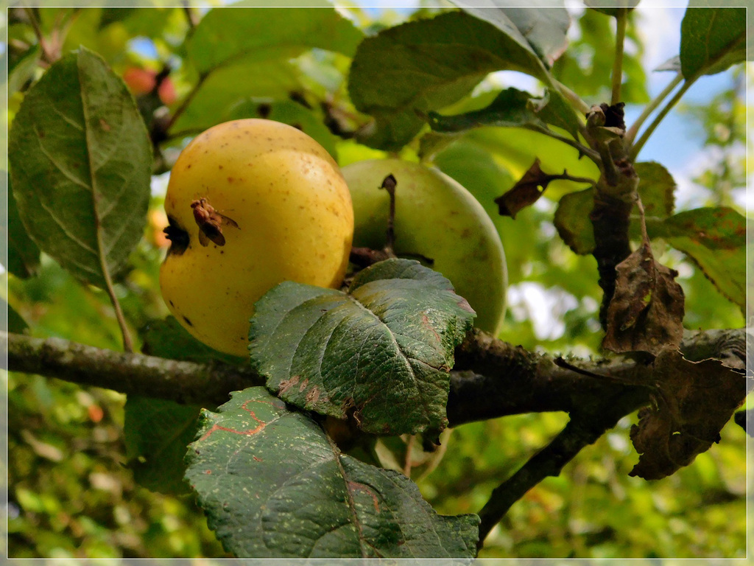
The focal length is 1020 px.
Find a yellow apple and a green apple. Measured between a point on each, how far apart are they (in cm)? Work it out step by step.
Yellow apple: at (250, 225), depth ≈ 30.0 cm
Green apple: at (434, 229), depth ≈ 34.3 cm
Offset across the image ≈ 5.6 cm
Depth offset = 34.3 - 30.0 = 4.3 cm
Total distance = sqrt(offset across the image^2 + depth offset^2) = sqrt(5.6^2 + 4.3^2) = 7.1 cm
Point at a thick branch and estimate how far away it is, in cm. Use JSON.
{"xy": [470, 382], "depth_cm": 32.9}
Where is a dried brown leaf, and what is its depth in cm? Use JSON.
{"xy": [684, 412], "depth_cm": 27.8}
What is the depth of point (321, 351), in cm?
27.1
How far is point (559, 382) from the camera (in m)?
0.32
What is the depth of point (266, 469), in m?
0.24
